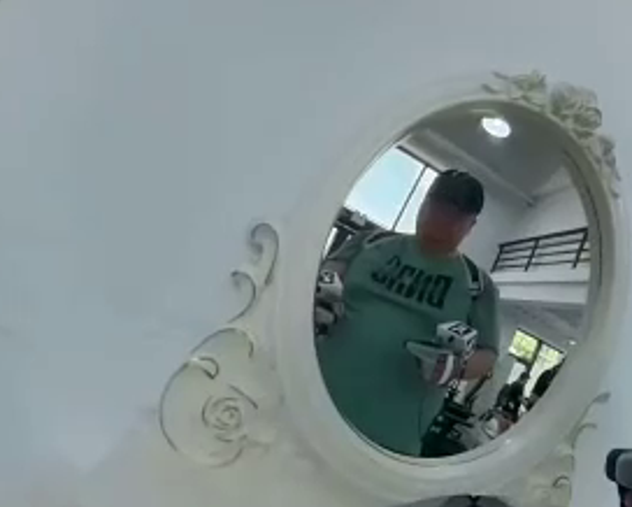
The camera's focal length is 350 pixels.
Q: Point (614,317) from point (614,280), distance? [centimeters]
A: As the crow flies, point (614,317) to point (614,280) is 6.6 centimeters.
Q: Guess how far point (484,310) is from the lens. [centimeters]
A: The camera sees point (484,310) at a depth of 47.3 centimeters.
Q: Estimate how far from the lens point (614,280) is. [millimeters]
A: The distance between the lens and point (614,280) is 427 millimeters.
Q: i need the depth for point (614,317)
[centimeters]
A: The estimated depth of point (614,317) from the camera is 42.2 centimeters.
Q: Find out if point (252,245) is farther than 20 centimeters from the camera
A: yes
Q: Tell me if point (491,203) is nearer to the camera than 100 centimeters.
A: yes
